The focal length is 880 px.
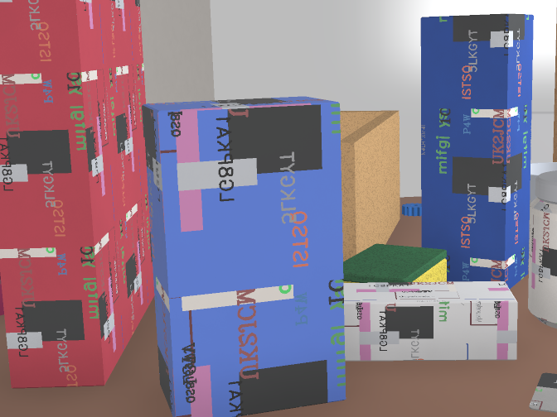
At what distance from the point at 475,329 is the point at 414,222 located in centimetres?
42.2

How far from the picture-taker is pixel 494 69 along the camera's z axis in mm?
646

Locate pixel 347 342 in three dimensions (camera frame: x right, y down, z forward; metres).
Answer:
(0.043, 0.083, 0.542)

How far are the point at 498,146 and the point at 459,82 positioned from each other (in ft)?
0.188

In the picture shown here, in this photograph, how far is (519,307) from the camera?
64.0 centimetres

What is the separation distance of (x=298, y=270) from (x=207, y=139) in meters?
0.085

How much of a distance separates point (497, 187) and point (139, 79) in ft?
0.927

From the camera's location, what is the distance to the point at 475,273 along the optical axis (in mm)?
682

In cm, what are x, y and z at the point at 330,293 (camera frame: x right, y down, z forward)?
(2.8, 4.6, 47.2)

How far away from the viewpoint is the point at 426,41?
2.198 feet

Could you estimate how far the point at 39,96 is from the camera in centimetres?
48.9

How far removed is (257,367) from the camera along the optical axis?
46.8 cm

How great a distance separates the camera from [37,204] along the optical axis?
501mm

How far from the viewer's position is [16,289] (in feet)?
1.674

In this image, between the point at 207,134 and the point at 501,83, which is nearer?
the point at 207,134

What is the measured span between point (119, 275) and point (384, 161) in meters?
0.342

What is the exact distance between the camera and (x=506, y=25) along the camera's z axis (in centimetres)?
63.5

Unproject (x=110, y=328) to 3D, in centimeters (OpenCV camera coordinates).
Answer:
(-10.3, 7.4, 54.1)

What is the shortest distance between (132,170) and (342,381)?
0.764 ft
